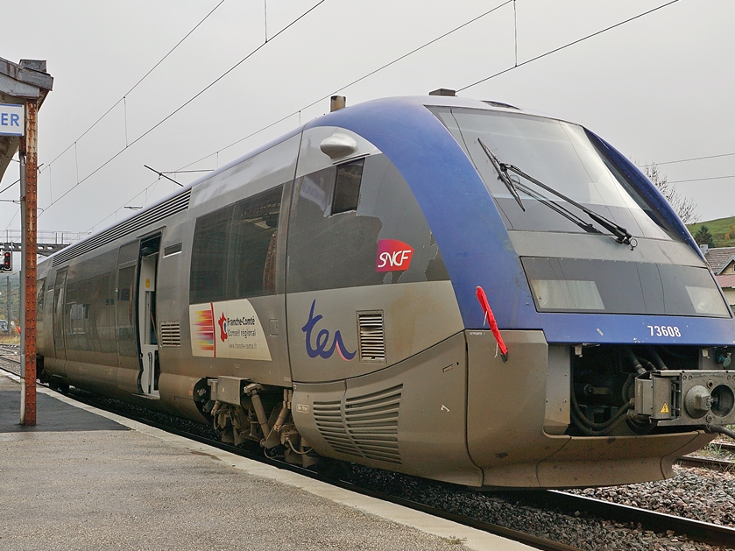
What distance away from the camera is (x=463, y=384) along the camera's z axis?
19.2 feet

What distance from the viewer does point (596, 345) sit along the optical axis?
5922mm

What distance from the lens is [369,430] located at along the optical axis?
674 centimetres

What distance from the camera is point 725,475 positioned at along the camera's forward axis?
9012mm

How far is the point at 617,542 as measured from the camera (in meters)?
6.28

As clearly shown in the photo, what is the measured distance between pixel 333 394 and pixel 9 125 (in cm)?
738

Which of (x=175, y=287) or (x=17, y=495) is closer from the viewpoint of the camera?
(x=17, y=495)

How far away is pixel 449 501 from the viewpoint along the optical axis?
7.67 metres

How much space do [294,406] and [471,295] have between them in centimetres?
253

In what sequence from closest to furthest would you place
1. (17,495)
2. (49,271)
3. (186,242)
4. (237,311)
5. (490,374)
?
1. (490,374)
2. (17,495)
3. (237,311)
4. (186,242)
5. (49,271)

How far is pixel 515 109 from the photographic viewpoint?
24.7ft

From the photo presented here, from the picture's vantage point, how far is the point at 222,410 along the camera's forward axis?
9.90 m

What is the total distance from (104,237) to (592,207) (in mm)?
10948

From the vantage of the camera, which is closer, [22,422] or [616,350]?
[616,350]

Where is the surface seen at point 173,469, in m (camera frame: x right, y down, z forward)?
(-1.80, 1.81, 8.04)

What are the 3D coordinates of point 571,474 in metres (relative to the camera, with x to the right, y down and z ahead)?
(1.44, 1.40, 6.11)

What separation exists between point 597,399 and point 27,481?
4.90 meters

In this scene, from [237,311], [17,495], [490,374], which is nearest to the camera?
[490,374]

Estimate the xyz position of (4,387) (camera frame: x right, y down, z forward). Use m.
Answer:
(-8.98, 2.78, 21.38)

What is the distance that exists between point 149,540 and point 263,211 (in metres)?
3.96

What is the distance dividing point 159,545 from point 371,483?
348cm

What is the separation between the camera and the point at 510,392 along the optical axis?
5.66 m
